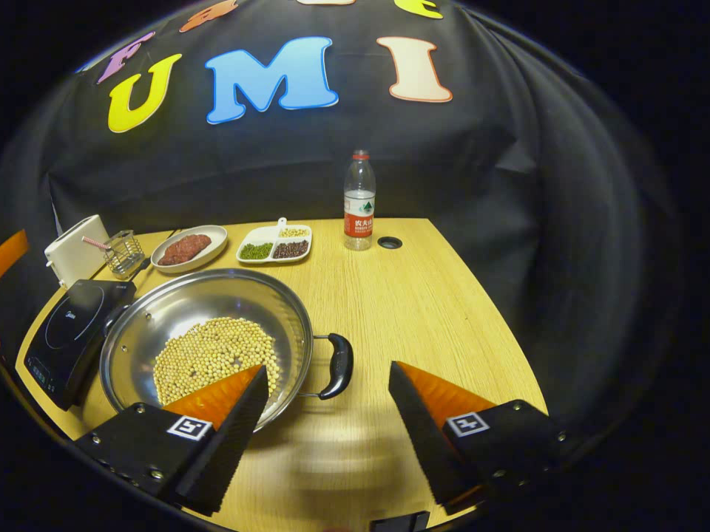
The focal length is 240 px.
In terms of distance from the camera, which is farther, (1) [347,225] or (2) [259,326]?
(1) [347,225]

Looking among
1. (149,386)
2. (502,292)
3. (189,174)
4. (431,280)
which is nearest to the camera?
(149,386)

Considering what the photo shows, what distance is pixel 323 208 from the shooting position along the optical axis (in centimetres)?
62.1

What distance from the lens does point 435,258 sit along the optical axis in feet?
1.544

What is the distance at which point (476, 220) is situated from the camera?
0.607 metres

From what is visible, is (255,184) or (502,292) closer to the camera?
(255,184)

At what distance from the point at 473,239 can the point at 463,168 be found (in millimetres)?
234

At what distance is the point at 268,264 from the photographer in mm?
451

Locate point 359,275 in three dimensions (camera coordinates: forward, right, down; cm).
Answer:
(42.2, 0.8, 2.0)

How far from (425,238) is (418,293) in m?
0.221

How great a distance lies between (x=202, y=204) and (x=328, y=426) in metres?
0.694

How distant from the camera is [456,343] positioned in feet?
0.944

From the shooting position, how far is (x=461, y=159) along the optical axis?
521 mm

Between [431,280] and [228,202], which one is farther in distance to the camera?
[228,202]

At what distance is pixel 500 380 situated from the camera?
22.8cm

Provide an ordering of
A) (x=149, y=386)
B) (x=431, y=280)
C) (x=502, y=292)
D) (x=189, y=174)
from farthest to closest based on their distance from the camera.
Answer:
(x=502, y=292) > (x=189, y=174) > (x=431, y=280) > (x=149, y=386)

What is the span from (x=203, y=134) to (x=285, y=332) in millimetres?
613

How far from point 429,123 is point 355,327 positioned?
1.819 ft

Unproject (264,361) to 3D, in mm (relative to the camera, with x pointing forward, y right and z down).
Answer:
(237, -101, 125)

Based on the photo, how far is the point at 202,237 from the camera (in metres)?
0.514

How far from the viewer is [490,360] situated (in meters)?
0.257

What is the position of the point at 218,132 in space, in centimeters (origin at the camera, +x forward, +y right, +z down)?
(45.2, -33.9, -40.4)

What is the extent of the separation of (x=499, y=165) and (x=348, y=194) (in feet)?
1.439
